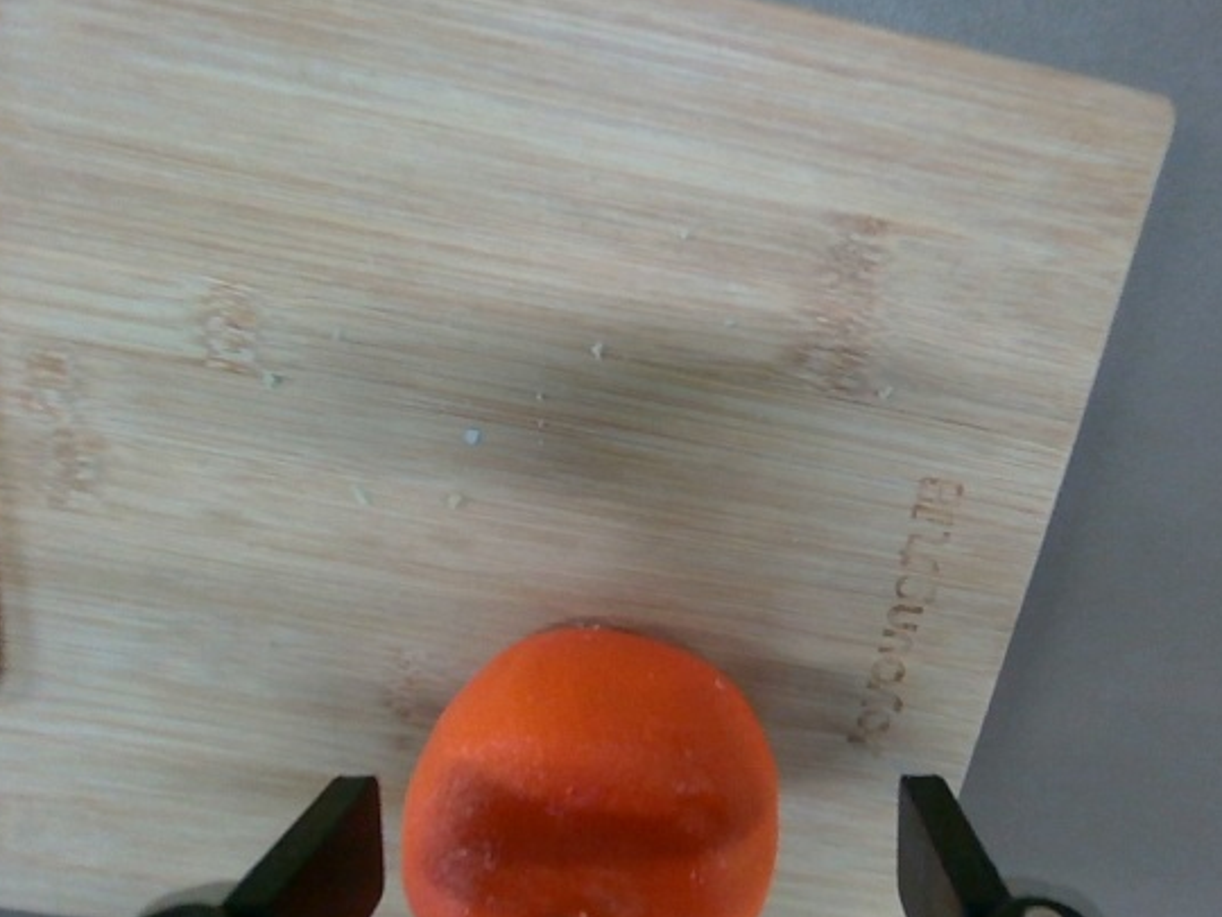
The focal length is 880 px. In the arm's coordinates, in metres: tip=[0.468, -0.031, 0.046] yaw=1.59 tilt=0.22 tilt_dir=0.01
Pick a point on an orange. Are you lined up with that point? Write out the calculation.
Orange: at (591, 802)
Going straight down, the gripper lands at: (642, 794)
Gap right in the image ≈ -0.008 m
Gap up in the image ≈ 0.007 m
Image right, in the arm's axes = (cos(yaw), sin(yaw)) = (cos(1.59), sin(1.59)) = (-0.019, 1.000)
Image up, in the arm's axes = (-sin(yaw), cos(yaw)) = (-1.000, -0.019)
Move = gap right * image right + gap up * image up = -0.008 * (-0.019, 1.000) + 0.007 * (-1.000, -0.019) = (-0.007, -0.008) m
Goal = tip + move = (0.468, -0.031) + (-0.007, -0.008) = (0.461, -0.039) m
Distance to move = sqrt((-0.007)^2 + (-0.008)^2) = 0.011 m
Lined up (within 0.02 m)? 0.011 < 0.02, so yes
